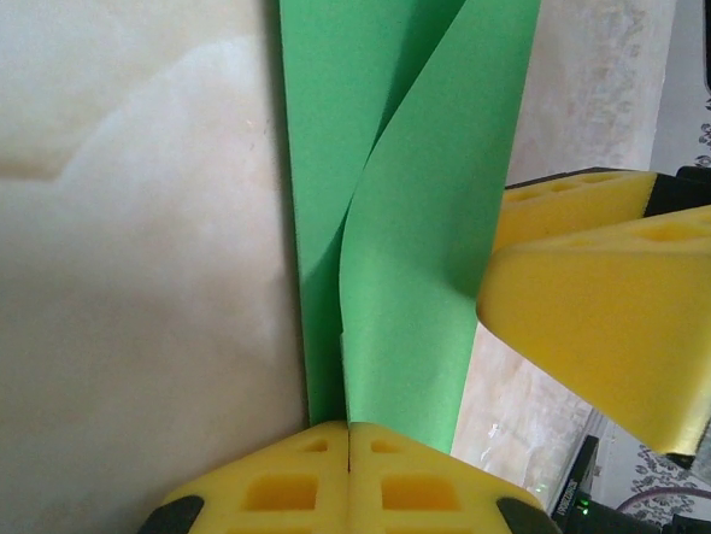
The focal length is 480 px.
Q1. please estimate depth for point column 206, row 268
A1. About 6.7 centimeters

Q2. I want to know how far point column 448, row 397 is from the camera.
A2. About 11.1 centimeters

Q3. Depth estimate for point column 554, row 248, please.
A3. About 8.2 centimeters

Q4. Does the camera see point column 333, row 140 at a greater distance than point column 689, row 503? Yes or no?
A4. No

Q5. Is point column 362, row 64 less than 3.5 centimeters from the camera? Yes or no?
A5. No

Q6. Can you estimate how far point column 554, row 248 is from point column 689, row 503?
A6. About 72.6 centimeters

Q7. Depth of point column 133, row 493 from the viewer?
A7. About 6.3 centimeters

